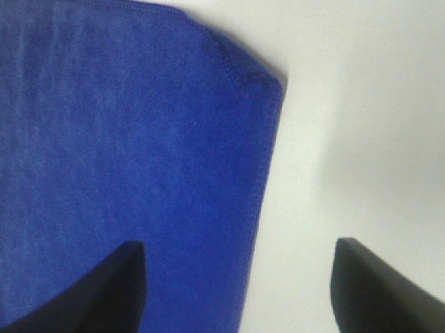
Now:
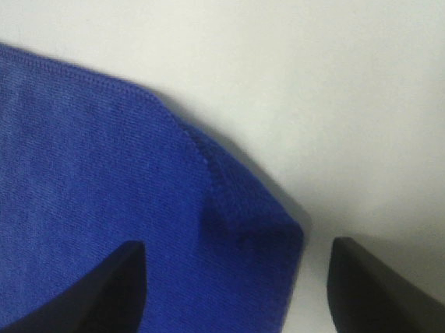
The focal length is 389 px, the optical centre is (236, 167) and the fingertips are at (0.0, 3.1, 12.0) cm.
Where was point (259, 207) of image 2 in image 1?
[251, 68]
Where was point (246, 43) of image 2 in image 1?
out of view
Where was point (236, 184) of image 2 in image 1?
[236, 56]
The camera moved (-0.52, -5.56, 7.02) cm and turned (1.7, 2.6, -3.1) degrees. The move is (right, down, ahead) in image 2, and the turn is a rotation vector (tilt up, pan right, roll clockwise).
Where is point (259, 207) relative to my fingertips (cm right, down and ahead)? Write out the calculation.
In image 1: (251, 68)
Lens distortion: small
Without the rotation = (251, 68) rotated by (-1.7, -2.6, 3.1) degrees = (238, 81)
Shift in y = 81 - 207 = -126 px
Pixels from centre = 81 - 167 = -86 px
Depth = (focal length × move down - pixels from centre × move ahead) / shift = (389 × (-5.56) - (-86) × 7.02) / (-126) = (-2162.84 - (-603.72)) / (-126) = -1559.12 / (-126) = 12.4 cm
Right of the camera = (x - centre x) × depth / focal length = (259 - 236) × 12.4 / 389 = 0.7 cm
Down from the camera = (y - centre y) × depth / focal length = (207 - 167) × 12.4 / 389 = 1.3 cm
From the fingertips = (right, down, depth) - fingertips = (0.7, 1.3, 12.4) - (0.0, 3.1, 12.0) = (0.7, -1.8, 0.4) cm
Between the fingers? maybe
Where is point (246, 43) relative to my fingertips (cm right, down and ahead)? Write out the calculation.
In image 1: out of view, so can't triangulate
Depth ≈ 13.8 cm
Right of the camera = (x - centre x) × depth / focal length = (246 - 236) × 13.8 / 389 = 0.4 cm
Down from the camera = (y - centre y) × depth / focal length = (43 - 167) × 13.8 / 389 = -4.4 cm
From the fingertips = (right, down, depth) - fingertips = (0.4, -4.4, 13.8) - (0.0, 3.1, 12.0) = (0.4, -7.5, 1.8) cm
Between the fingers? no
